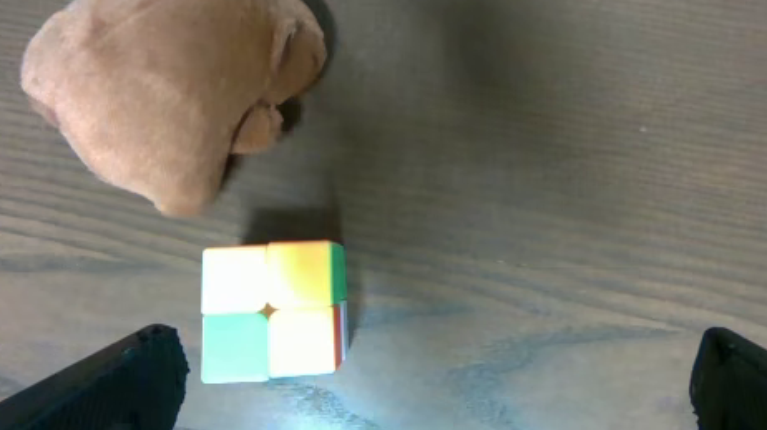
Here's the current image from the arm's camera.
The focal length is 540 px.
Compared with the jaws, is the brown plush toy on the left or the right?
left
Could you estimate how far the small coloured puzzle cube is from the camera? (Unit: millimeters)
203
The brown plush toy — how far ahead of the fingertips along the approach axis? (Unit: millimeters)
112
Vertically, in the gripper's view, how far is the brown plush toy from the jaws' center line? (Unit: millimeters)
up 22
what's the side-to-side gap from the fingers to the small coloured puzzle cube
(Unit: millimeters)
left 59
